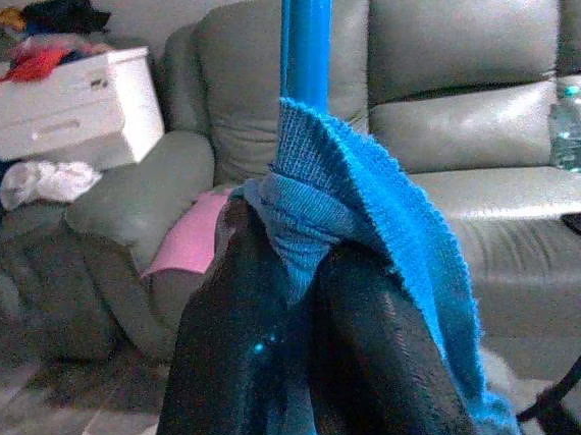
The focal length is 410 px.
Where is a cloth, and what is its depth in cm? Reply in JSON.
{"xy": [29, 180], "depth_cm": 97.9}
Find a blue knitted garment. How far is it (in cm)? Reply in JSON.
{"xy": [334, 187], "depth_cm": 6.6}
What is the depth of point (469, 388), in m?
0.085
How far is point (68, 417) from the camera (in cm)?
106.6
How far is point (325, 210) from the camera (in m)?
0.067
